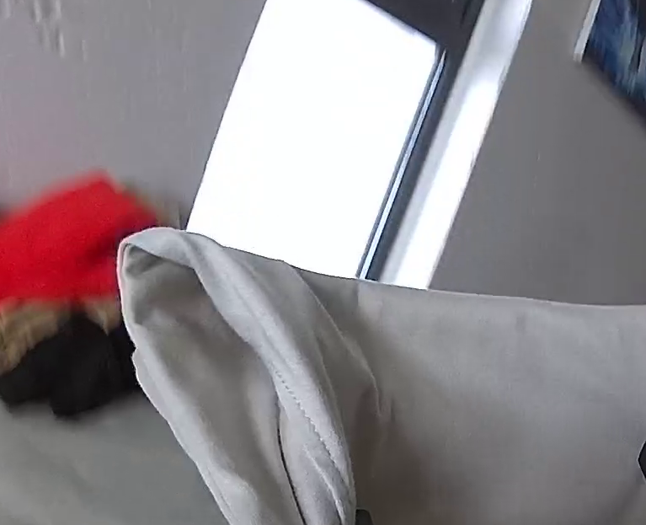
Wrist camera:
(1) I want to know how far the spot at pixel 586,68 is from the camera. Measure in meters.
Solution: 1.317 m
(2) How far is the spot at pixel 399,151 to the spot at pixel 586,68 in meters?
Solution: 0.537 m
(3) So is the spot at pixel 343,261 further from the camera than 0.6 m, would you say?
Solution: yes
